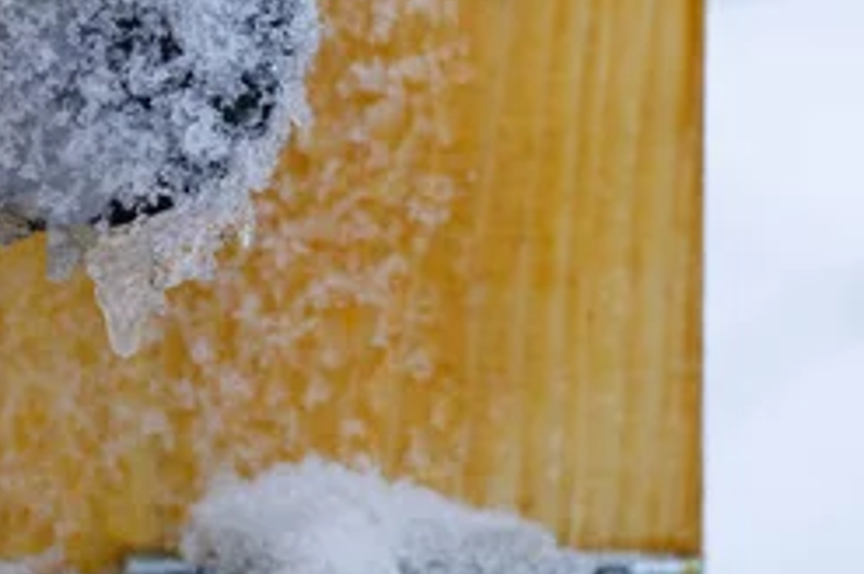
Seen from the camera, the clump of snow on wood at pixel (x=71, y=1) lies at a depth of 0.343 meters.
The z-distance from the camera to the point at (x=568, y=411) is 0.390 meters.
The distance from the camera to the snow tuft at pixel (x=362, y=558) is 0.381 meters.
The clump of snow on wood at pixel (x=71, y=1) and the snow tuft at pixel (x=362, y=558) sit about 0.092 meters from each other.
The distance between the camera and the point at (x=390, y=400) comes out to 0.390 meters.
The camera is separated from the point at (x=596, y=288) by 0.389 meters.
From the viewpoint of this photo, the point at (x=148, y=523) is 0.391 meters away.
